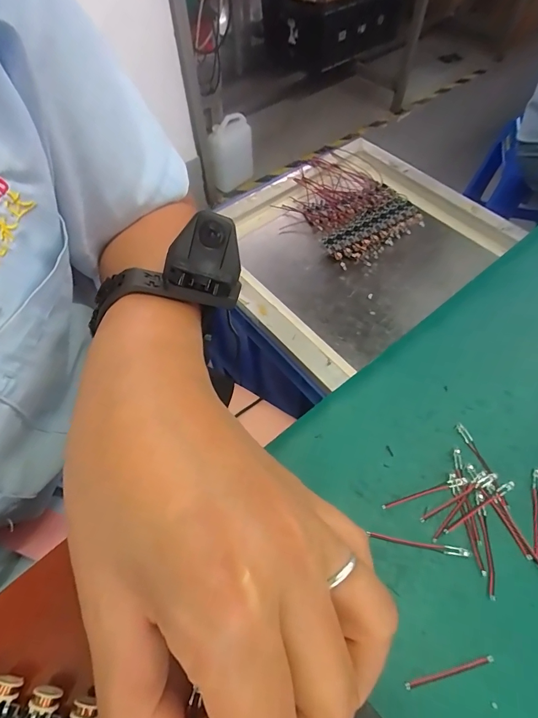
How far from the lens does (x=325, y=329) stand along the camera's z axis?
0.50m

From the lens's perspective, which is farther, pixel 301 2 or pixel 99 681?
pixel 301 2

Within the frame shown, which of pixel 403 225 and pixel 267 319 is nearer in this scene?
pixel 267 319

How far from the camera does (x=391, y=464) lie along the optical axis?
0.21 meters

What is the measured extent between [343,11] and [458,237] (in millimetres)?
1467

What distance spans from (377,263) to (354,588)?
51.5cm

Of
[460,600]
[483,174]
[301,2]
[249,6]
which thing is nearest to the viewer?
[460,600]

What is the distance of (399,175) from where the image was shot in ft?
2.10

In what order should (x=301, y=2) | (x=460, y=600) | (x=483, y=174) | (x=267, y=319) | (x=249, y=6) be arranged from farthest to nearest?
1. (x=249, y=6)
2. (x=301, y=2)
3. (x=483, y=174)
4. (x=267, y=319)
5. (x=460, y=600)

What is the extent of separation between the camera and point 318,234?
0.59 meters

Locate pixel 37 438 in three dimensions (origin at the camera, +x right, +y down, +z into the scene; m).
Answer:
(-0.137, 0.047, 0.221)

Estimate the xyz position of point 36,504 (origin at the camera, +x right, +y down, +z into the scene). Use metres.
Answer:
(-0.148, 0.093, 0.238)

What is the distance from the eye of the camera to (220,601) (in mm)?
87

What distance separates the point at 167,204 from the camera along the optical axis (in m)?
0.25

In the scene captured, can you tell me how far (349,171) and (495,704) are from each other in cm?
69.0

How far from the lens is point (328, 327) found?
0.50 meters

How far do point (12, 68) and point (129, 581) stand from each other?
18.7cm

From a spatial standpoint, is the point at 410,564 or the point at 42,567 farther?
the point at 410,564

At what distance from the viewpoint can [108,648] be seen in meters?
0.11

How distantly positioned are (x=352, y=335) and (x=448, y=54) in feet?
7.47

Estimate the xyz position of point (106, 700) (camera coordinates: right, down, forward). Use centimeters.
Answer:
(-4.6, 9.6, 10.5)

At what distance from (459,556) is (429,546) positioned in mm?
14

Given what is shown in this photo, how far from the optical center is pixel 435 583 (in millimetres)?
179
